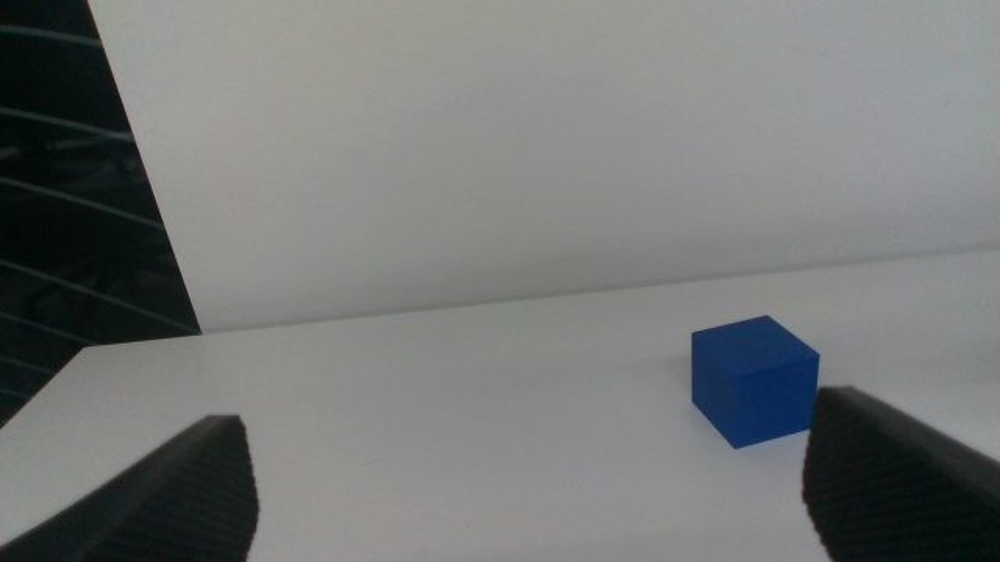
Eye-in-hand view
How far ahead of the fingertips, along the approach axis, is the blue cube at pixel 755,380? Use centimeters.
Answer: Approximately 23.7 cm.
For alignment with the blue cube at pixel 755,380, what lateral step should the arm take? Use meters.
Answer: Right by 0.135 m.
